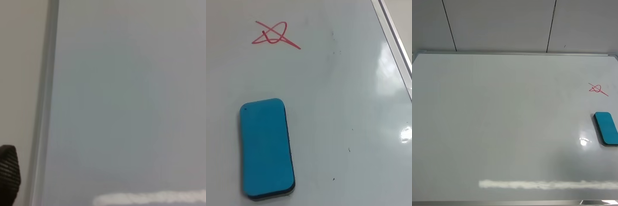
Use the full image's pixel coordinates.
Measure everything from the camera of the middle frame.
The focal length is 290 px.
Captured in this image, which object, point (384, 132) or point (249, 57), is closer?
point (384, 132)

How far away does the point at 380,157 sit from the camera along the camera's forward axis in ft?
1.215

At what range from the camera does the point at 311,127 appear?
40.2 centimetres

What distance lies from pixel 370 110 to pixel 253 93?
0.174 m

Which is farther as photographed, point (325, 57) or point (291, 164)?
point (325, 57)

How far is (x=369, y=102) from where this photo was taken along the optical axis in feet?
1.373

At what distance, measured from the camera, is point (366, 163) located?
0.367 metres

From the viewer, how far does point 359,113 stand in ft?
1.342

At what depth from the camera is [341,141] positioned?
38.7 centimetres

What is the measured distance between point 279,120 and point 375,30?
0.241 metres

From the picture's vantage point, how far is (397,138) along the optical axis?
0.383 m

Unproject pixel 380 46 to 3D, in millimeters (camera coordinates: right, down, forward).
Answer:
(118, -93, 479)

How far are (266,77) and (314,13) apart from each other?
0.544 feet

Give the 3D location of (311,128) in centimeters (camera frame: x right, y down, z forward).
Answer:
(0.4, 3.5, 40.0)

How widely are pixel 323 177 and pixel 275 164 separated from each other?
6.1cm

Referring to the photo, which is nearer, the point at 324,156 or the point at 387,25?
the point at 324,156

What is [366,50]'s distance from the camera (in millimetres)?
476
